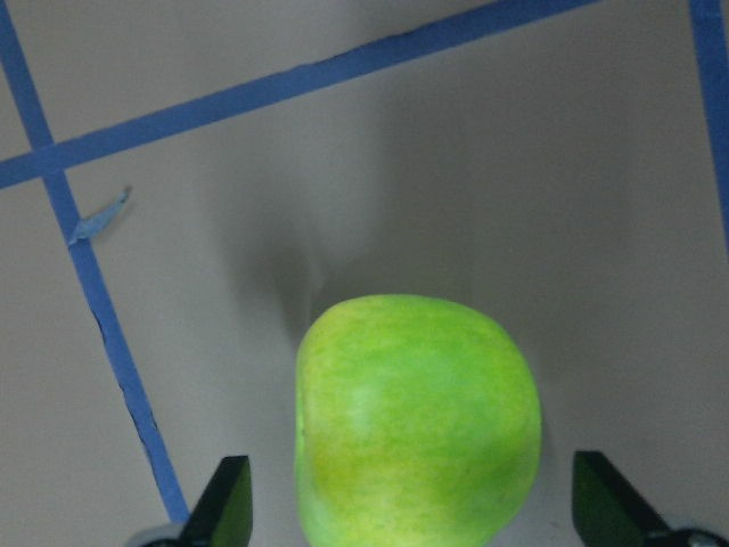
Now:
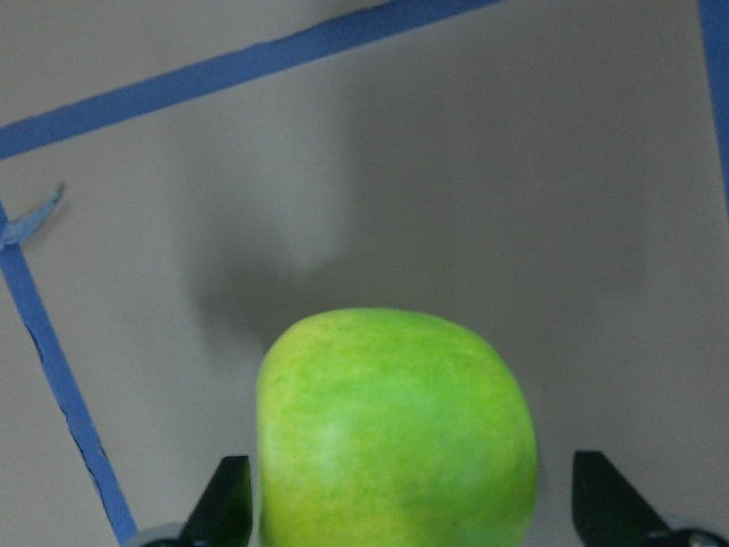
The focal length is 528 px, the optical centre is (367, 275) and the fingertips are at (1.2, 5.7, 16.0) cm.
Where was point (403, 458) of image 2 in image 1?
[425, 415]
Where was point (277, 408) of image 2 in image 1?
[318, 373]
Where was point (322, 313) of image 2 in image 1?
[356, 298]
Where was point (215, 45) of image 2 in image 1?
[266, 66]
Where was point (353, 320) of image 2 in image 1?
[383, 303]
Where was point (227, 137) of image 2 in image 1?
[272, 146]
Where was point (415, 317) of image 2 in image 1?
[436, 301]
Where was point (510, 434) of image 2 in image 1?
[517, 399]
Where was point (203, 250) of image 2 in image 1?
[249, 245]
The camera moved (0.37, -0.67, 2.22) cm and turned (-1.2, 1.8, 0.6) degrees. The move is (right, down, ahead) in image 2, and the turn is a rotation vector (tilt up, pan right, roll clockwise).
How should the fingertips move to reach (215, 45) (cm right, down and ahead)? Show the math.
Same point in image 1: (266, 66)
Lens distortion: small
With the camera's turn undone = (266, 66) rotated by (1.2, -1.8, -0.6) degrees = (245, 53)
Disparity in x = 245 − 215 = 30 px
Pixels from centre = 245 − 367 = -122 px
Depth = (focal length × move right − pixels from centre × move ahead) / disparity = (528 × 0.37 − (-122) × 2.22) / 30 = (195.36 − (-270.84)) / 30 = 466.2 / 30 = 15.5 cm
Right of the camera = (x − centre x) × depth / focal length = (215 − 367) × 15.5 / 528 = -4.5 cm
Down from the camera = (y − centre y) × depth / focal length = (45 − 275) × 15.5 / 528 = -6.8 cm
Offset = (right, down, depth) − fingertips = (-4.5, -6.8, 15.5) − (1.2, 5.7, 16.0) = (-5.7, -12.5, -0.5) cm
Between the fingers? no
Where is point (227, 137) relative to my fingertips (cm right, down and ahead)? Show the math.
Same point in image 1: (272, 146)
Lens distortion: small
With the camera's turn undone = (272, 146) rotated by (1.2, -1.8, -0.6) degrees = (253, 134)
Disparity in x = 253 − 227 = 26 px
Pixels from centre = 253 − 367 = -114 px
Depth = (focal length × move right − pixels from centre × move ahead) / disparity = (528 × 0.37 − (-114) × 2.22) / 26 = (195.36 − (-253.08)) / 26 = 448.44 / 26 = 17.2 cm
Right of the camera = (x − centre x) × depth / focal length = (227 − 367) × 17.2 / 528 = -4.6 cm
Down from the camera = (y − centre y) × depth / focal length = (137 − 275) × 17.2 / 528 = -4.5 cm
Offset = (right, down, depth) − fingertips = (-4.6, -4.5, 17.2) − (1.2, 5.7, 16.0) = (-5.8, -10.2, 1.2) cm
Between the fingers? no
